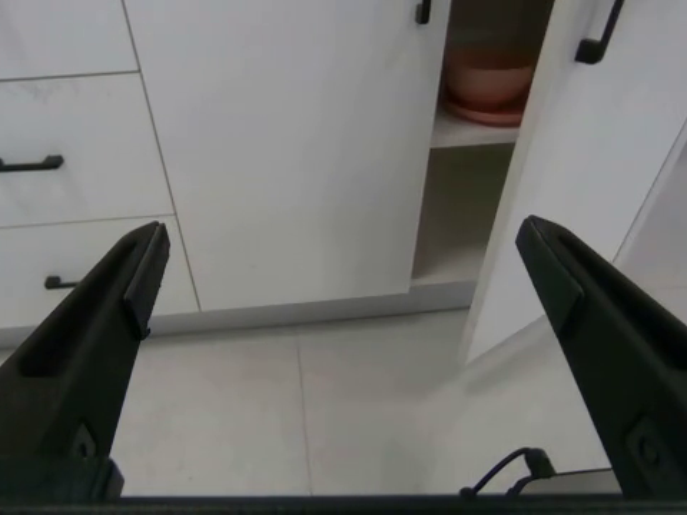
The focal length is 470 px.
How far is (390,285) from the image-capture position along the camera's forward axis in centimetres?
88.2

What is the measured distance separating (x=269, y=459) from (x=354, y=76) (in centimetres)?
60.3

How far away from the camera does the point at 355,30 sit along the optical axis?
602 millimetres

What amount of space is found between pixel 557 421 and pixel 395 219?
0.450 meters

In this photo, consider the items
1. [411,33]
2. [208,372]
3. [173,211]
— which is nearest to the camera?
[411,33]

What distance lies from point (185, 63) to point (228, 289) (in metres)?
0.391

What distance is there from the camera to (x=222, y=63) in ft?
1.975

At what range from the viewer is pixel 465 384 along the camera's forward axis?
887 millimetres

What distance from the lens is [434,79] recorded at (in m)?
0.655

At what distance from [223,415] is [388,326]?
0.371 metres

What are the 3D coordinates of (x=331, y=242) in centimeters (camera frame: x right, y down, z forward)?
(-2.3, -2.5, 80.2)

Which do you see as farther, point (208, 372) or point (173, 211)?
point (208, 372)

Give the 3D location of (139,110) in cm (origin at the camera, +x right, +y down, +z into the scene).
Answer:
(-27.7, -19.9, 62.3)

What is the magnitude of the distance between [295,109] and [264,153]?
0.264ft

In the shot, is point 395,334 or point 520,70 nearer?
point 520,70

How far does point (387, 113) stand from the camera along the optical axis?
2.220 feet

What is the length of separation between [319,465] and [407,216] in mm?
431

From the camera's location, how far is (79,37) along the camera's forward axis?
0.559 metres

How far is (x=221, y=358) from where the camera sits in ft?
2.977

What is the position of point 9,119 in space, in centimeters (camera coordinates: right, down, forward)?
(-45.0, -18.6, 60.5)

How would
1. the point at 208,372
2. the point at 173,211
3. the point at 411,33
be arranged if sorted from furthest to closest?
the point at 208,372, the point at 173,211, the point at 411,33

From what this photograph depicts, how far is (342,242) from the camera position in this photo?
31.70 inches
